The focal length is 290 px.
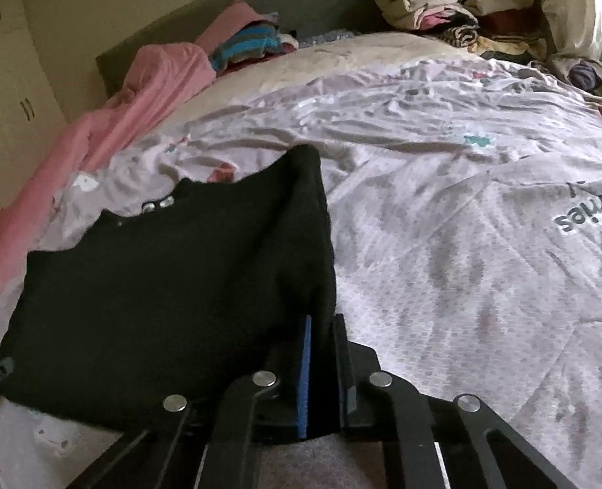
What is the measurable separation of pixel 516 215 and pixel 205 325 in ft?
0.72

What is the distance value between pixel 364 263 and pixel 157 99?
3.603 feet

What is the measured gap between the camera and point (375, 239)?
18.9 cm

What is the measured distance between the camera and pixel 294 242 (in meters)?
0.18

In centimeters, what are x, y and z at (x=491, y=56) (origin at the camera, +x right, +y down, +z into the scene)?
(91.9, -95.0, 96.2)

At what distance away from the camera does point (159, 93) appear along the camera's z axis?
91.3 cm

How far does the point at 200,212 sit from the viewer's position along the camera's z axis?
247 mm

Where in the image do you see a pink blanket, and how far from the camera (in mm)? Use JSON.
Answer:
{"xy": [145, 84], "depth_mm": 919}

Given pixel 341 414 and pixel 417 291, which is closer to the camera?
pixel 341 414

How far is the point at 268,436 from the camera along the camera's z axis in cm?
6.0

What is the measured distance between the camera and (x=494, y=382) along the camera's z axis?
0.317 ft

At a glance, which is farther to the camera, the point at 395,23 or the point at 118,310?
the point at 395,23

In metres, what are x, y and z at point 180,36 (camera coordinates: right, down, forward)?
(-0.835, -1.390, 1.431)

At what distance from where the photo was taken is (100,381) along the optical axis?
141 mm

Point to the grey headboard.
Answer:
[316,0]

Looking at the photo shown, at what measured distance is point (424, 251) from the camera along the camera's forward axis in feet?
0.55

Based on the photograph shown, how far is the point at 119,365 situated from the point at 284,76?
2.871 ft

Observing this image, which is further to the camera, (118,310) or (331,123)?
(331,123)

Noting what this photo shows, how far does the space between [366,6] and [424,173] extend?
1819 mm
